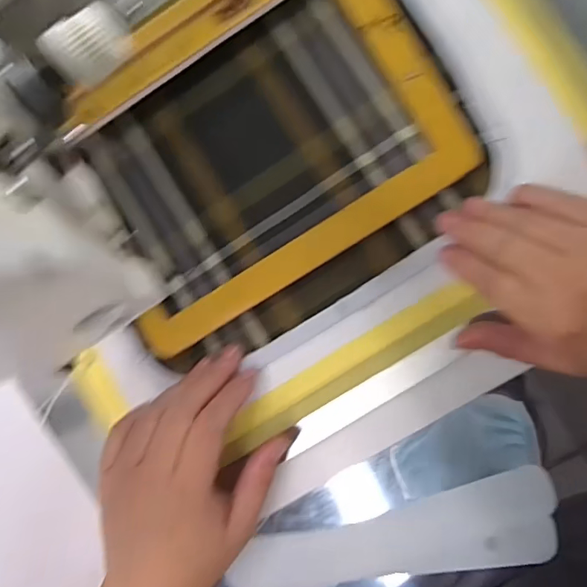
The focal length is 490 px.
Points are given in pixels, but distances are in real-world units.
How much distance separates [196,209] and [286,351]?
0.344 feet

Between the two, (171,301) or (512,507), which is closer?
(512,507)

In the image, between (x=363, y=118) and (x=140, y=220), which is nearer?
(x=363, y=118)

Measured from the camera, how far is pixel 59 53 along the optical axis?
16.6 cm

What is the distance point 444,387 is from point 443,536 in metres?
0.09

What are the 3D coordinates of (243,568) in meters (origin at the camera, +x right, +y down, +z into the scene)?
(-0.029, 0.165, 0.295)

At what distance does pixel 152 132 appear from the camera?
1.056 ft

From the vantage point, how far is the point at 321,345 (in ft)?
0.96

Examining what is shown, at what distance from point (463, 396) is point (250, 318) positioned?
13.5 centimetres

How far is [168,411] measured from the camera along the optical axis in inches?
10.79

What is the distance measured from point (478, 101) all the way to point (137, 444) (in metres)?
0.27

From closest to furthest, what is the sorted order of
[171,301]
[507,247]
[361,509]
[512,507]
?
[507,247], [512,507], [361,509], [171,301]

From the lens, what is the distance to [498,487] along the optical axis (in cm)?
26.0

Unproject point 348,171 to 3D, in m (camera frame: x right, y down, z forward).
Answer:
(0.034, -0.073, 0.289)

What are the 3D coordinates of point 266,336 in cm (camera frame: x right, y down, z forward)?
(-1.5, 2.6, 30.2)

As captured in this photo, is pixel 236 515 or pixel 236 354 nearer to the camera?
pixel 236 515

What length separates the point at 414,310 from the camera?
10.79 inches

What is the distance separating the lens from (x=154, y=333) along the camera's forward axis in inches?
12.00

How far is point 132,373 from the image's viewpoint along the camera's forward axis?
0.32 metres

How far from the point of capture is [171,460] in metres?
0.26

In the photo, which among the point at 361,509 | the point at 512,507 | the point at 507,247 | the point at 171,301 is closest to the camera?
the point at 507,247

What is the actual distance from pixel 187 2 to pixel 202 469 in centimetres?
25.7

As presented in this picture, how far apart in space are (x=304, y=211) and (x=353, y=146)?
4.8cm
